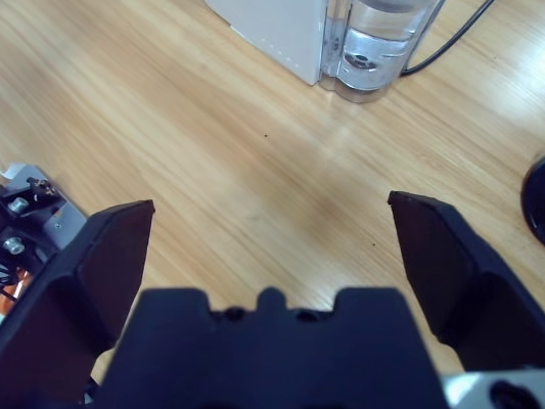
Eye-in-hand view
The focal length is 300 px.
**Depth to point (529, 333), please. I need it in cm. Digits only.**
6.1

**How far into the scene is point (242, 180), counting from the camera? I need it in cm. Digits only.**
32.5

**Say the depth of point (539, 224). I need it in cm. Digits only.**
28.3

